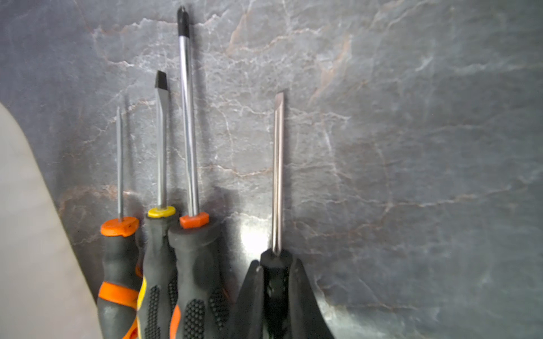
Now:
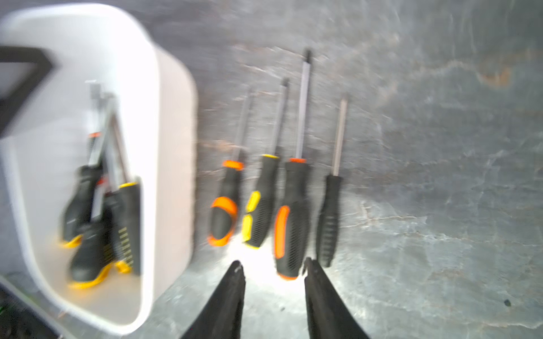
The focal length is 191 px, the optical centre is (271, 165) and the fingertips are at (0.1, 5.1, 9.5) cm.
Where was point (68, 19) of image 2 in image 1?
out of view
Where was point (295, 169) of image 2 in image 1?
[185, 242]
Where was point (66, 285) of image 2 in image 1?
out of view
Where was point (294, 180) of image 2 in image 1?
[186, 263]
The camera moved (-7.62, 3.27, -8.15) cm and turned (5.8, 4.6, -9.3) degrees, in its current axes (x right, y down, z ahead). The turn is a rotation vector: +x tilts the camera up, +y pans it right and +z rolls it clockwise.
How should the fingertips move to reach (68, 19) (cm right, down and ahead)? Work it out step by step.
Same point in image 1: out of view, so can't triangulate
Estimated depth ≈ 14.5 cm
Right of the camera ≈ -15.6 cm
Down from the camera ≈ -10.4 cm
Offset = (right, down, depth) - fingertips = (-15.6, -10.4, 14.5) - (0.1, 5.1, 9.5) = (-15.7, -15.5, 5.0) cm
If I closed now, would that point be between the fingertips? no
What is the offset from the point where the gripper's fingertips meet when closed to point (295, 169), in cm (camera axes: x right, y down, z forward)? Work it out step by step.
Same point in image 1: (185, 242)
Lens distortion: small
Corrected for the turn = (185, 242) rotated by (-5.8, -4.6, 9.3) degrees = (147, 252)
Shift in x = 147 - 295 = -148 px
Pixels from centre = 147 - 271 = -124 px
Depth = (focal length · move right - pixels from centre · move ahead) / shift = (191 · (-7.62) - (-124) · (-8.15)) / (-148) = (-1455.42 - 1010.6) / (-148) = -2466.02 / (-148) = 16.7 cm
Right of the camera = (x - centre x) · depth / focal length = (295 - 271) · 16.7 / 191 = 2.1 cm
Down from the camera = (y - centre y) · depth / focal length = (169 - 165) · 16.7 / 191 = 0.3 cm
Offset = (right, down, depth) - fingertips = (2.1, 0.3, 16.7) - (0.1, 5.1, 9.5) = (2.0, -4.8, 7.2) cm
If I closed now, would that point be between the fingertips? no
